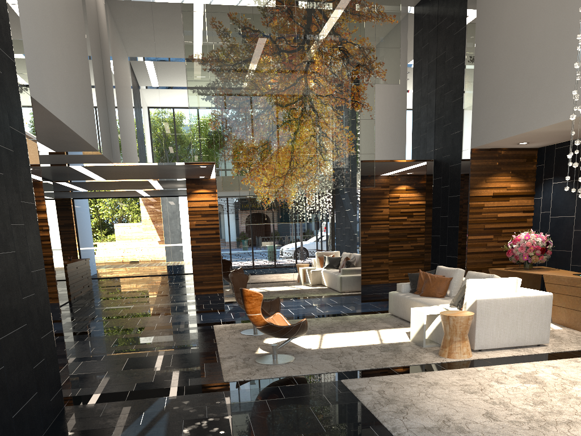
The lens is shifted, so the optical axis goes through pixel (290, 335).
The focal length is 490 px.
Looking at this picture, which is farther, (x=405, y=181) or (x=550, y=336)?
(x=405, y=181)

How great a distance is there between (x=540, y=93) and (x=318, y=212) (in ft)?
12.1

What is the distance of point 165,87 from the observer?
28.3 feet

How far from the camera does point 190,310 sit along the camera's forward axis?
997 centimetres

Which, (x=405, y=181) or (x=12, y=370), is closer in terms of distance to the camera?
(x=12, y=370)

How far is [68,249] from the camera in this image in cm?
1700

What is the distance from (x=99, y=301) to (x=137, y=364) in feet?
21.3

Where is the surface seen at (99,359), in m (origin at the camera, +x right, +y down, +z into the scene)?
(-2.48, 0.30, 6.35)

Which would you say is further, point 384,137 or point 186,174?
point 186,174

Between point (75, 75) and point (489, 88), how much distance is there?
6.17 m

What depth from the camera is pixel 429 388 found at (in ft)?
15.6

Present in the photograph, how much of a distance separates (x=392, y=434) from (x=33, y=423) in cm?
278

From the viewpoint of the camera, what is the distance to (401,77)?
30.6 ft

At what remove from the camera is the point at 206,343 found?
23.1 feet

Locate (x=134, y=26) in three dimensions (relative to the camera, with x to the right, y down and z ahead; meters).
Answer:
(-2.65, -5.27, 8.34)

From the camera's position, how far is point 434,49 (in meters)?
9.35

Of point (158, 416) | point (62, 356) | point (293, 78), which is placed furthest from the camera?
point (293, 78)

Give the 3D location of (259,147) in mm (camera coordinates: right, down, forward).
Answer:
(-521, -3161, 8243)

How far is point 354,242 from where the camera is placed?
9843mm

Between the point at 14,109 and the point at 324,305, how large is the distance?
680 cm

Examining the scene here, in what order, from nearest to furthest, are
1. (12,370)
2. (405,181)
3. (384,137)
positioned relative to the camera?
(12,370) < (384,137) < (405,181)

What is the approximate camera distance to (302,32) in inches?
315

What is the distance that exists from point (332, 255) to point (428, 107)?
3408 millimetres
